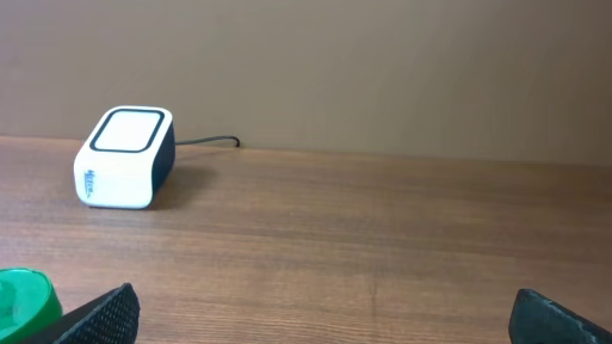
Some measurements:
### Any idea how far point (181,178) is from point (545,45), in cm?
55.6 cm.

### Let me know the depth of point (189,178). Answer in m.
0.540 m.

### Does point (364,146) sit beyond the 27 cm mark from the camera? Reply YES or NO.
YES.

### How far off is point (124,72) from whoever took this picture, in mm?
594 mm.

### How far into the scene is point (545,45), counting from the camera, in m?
0.543 m.

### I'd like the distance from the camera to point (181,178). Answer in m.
0.539 m.

